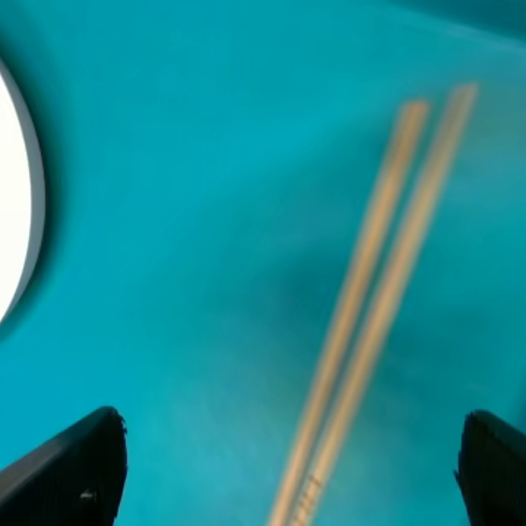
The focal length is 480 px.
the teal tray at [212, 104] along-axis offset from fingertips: 12.5cm.
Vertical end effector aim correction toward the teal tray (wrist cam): Up.
